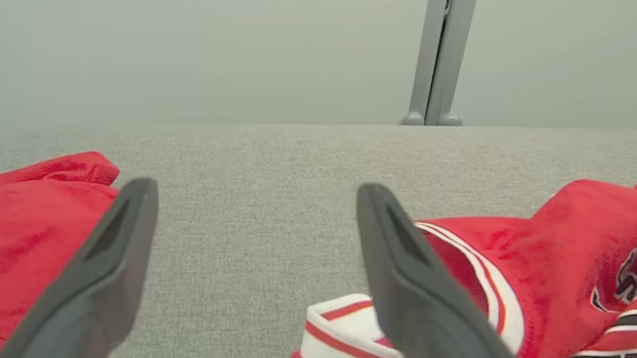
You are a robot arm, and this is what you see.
please estimate depth for the point at 606,309
[inches] Use a full sentence.
Answer: The point at 606,309 appears at a camera distance of 10.3 inches.
ok so the point at 286,11 and the point at 633,93, which one is further away from the camera in this shot
Use a full sentence.
Answer: Of the point at 286,11 and the point at 633,93, the one with the larger depth is the point at 633,93.
From where this photo was taken, how far away is the point at 275,141 (inches)? Use a full sentence.
Answer: The range from the camera to the point at 275,141 is 18.2 inches.
Checking: how far is the point at 386,33 from my camera right now (inches)? Use a full sentence.
Answer: From the viewpoint of this photo, the point at 386,33 is 33.0 inches away.
Give the 3D distance separating the point at 333,249 and the point at 19,26. [inches] Use a full sentence.
Answer: A straight line from the point at 333,249 to the point at 19,26 would be 27.4 inches long.
I'd like the distance from the camera to the point at 333,249. [inches] Use a full sentence.
Answer: The photo places the point at 333,249 at a depth of 12.9 inches.
What's the z-distance of the point at 19,26 from the camera (inches)? Use a full sentence.
Answer: The estimated depth of the point at 19,26 from the camera is 28.8 inches.
